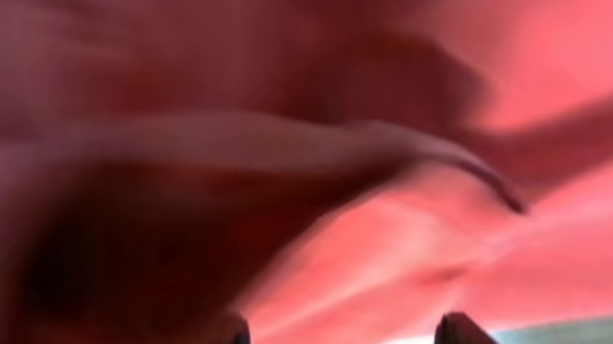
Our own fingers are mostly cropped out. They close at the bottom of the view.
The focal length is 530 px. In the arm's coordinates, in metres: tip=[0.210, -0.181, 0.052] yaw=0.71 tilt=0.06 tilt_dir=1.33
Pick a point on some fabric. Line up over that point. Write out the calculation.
Fabric: pixel (585, 13)
Where the gripper would land: (330, 203)
Offset right in the image ≈ 0.064 m
Offset up in the image ≈ 0.048 m
Image right, in the arm's axes = (cos(yaw), sin(yaw)) = (cos(0.71), sin(0.71)) = (0.758, 0.652)
Image up, in the arm's axes = (-sin(yaw), cos(yaw)) = (-0.652, 0.758)
Move = offset right × image right + offset up × image up = 0.064 × (0.758, 0.652) + 0.048 × (-0.652, 0.758) = (0.017, 0.078) m
Goal = tip + move = (0.210, -0.181) + (0.017, 0.078) = (0.227, -0.103) m
Length of the move = √(0.017² + 0.078²) = 0.080 m
Lined up before the move (within 0.02 m)? 0.080 ≥ 0.02, so no
